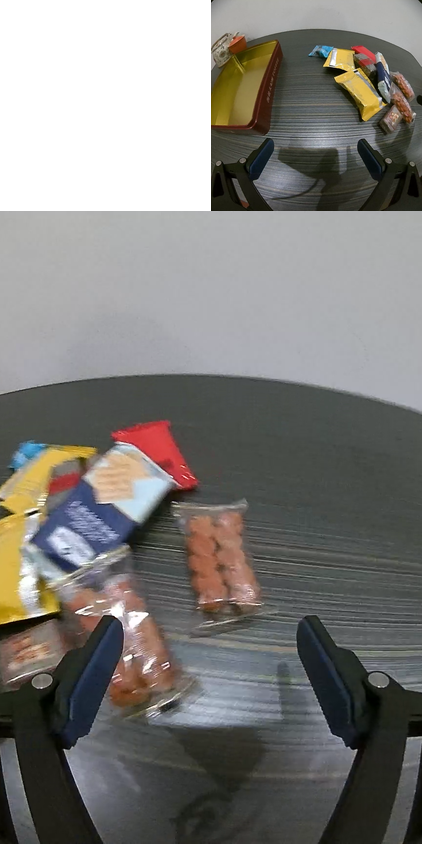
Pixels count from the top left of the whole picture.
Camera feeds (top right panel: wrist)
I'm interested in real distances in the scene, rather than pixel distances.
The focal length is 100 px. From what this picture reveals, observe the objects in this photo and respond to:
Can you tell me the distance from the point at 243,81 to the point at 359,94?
11.22 inches

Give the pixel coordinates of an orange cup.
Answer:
[238,44]

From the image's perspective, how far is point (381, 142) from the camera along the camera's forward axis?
14.8 centimetres

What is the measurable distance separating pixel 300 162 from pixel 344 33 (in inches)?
18.55

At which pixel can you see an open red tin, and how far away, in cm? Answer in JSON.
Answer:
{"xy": [263, 90], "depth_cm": 14.5}

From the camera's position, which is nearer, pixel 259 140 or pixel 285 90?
pixel 259 140

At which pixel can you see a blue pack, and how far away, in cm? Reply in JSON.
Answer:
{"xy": [321, 51], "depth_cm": 22.6}

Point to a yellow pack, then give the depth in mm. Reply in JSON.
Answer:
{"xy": [360, 94], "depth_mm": 168}

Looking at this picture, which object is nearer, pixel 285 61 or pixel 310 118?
pixel 310 118

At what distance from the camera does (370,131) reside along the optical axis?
158 mm

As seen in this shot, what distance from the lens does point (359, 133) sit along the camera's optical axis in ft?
0.52

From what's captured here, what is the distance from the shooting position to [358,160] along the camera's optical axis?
0.14 metres

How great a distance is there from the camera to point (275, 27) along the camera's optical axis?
1.093 feet

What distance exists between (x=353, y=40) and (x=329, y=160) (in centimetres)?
39.7

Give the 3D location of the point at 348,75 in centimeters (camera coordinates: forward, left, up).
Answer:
(19.0, -6.4, 6.1)

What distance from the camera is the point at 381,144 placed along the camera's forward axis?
0.481 feet

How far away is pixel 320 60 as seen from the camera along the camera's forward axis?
0.797 feet

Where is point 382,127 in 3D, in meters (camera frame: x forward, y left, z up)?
(0.157, -0.124, -0.040)

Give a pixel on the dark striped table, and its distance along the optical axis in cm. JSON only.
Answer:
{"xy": [312, 113], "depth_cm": 17.5}

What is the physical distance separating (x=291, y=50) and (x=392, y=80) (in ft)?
1.02

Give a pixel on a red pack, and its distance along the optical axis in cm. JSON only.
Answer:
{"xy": [363, 51], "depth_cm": 25.5}

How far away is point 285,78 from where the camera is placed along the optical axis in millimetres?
214
